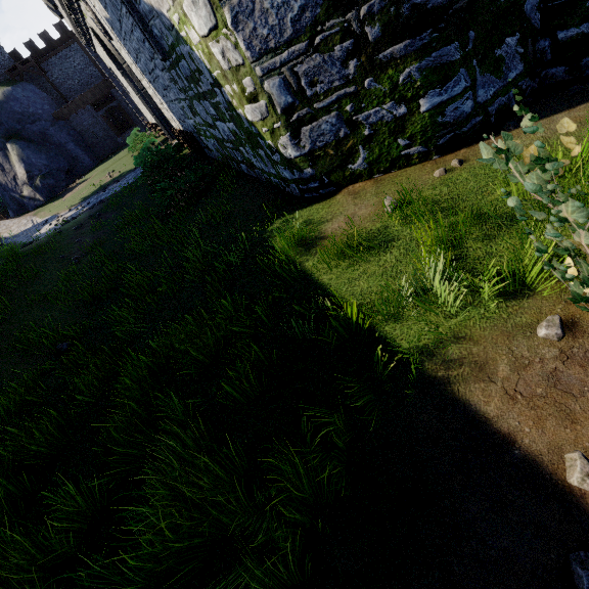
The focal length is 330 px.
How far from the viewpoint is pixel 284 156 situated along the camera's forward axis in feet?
20.2

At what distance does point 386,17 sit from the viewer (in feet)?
13.6

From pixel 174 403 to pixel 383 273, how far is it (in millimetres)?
3242

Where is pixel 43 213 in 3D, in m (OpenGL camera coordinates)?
(-21.19, 6.95, -27.80)

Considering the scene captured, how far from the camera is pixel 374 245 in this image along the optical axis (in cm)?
452

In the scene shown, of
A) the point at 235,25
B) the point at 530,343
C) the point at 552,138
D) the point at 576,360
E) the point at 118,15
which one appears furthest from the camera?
the point at 118,15

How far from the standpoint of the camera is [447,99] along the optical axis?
478cm

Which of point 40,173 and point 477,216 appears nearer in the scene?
point 477,216

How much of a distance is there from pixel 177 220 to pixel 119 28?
7.65 metres

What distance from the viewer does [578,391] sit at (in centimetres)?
242

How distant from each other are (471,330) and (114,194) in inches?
773

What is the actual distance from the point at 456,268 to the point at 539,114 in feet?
10.9

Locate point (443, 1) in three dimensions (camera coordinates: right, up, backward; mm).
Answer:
(1917, 3770, -4023)

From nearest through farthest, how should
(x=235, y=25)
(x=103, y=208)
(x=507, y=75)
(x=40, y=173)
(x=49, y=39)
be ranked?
1. (x=235, y=25)
2. (x=507, y=75)
3. (x=103, y=208)
4. (x=40, y=173)
5. (x=49, y=39)

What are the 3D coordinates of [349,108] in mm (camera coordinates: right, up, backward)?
(884, 2982, -5108)

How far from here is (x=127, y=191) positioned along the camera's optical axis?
16.8m

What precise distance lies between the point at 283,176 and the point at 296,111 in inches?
60.8

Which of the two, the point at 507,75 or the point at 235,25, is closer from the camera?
the point at 235,25

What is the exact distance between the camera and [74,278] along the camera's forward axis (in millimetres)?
9553

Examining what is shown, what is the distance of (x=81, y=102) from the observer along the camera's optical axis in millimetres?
34478

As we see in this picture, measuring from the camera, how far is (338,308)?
163 inches

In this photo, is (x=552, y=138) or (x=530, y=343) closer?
(x=530, y=343)

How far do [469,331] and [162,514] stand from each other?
329cm
